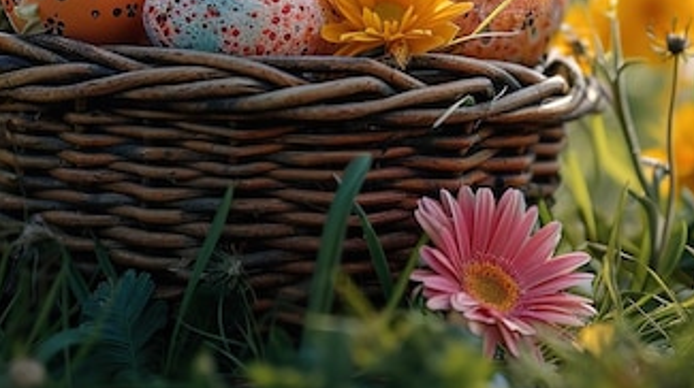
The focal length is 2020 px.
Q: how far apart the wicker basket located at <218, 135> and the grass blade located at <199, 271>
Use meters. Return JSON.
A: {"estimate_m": 0.040}
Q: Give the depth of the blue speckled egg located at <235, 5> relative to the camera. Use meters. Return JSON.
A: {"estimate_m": 0.608}
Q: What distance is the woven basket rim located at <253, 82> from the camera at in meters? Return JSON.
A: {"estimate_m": 0.580}
